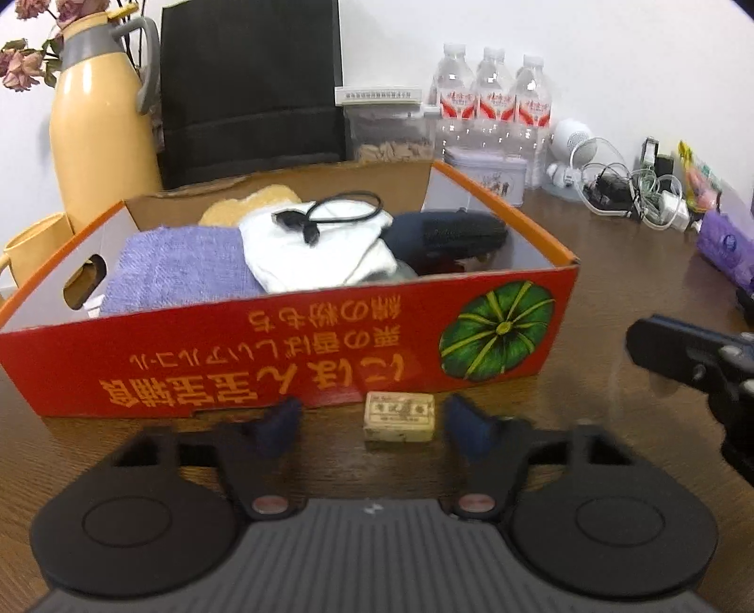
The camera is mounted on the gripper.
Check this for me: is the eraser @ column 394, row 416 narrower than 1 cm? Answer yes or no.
no
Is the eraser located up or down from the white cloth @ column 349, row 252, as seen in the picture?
down
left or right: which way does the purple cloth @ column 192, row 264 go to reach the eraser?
right
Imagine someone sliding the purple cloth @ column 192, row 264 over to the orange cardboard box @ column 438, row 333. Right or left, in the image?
right
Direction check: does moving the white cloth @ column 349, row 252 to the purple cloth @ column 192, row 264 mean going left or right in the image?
left
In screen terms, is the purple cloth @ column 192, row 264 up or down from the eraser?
up
